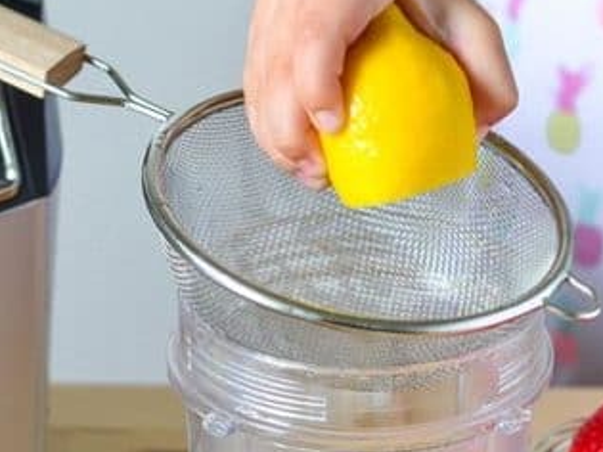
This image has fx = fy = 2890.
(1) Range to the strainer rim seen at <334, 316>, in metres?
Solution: 0.756 metres
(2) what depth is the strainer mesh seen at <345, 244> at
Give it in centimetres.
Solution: 85.5 centimetres
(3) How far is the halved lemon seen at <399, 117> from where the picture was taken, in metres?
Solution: 0.745 metres
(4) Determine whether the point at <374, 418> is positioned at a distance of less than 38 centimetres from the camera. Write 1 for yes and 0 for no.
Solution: 0
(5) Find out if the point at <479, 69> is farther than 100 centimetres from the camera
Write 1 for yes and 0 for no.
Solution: 0
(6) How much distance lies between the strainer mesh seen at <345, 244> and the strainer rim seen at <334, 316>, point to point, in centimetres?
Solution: 10.1 centimetres
